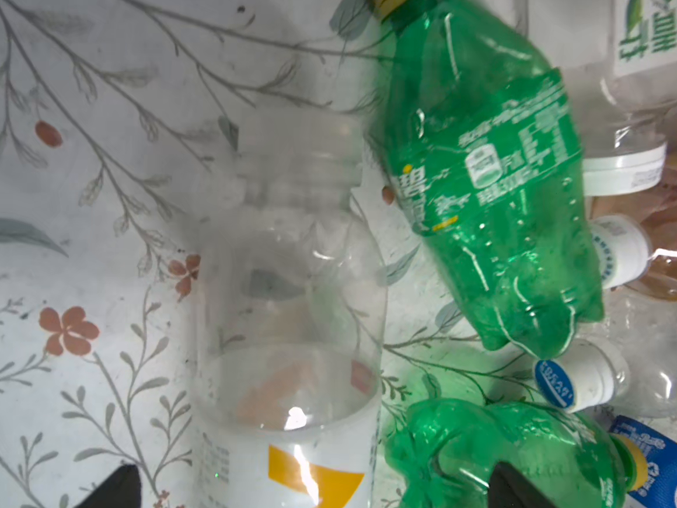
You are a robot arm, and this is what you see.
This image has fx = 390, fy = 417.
Question: In terms of depth, which comes first from the camera: point (153, 361) or point (43, 130)? Return JSON.
Answer: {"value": "point (43, 130)"}

Question: Is point (370, 158) at less than 0.069 metres from the camera? Return JSON.
Answer: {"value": false}

Question: Please report the distance between the lens and the yellow chevron at (338, 491). [meters] Return JSON.
Answer: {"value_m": 0.121}

Question: How much distance separates the camera from the crushed green bottle at (449, 458) (meters)? Return JSON.
Answer: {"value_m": 0.169}

Question: How far is point (531, 386) from me, looking through this camera (meters)? Return JSON.
Answer: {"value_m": 0.251}

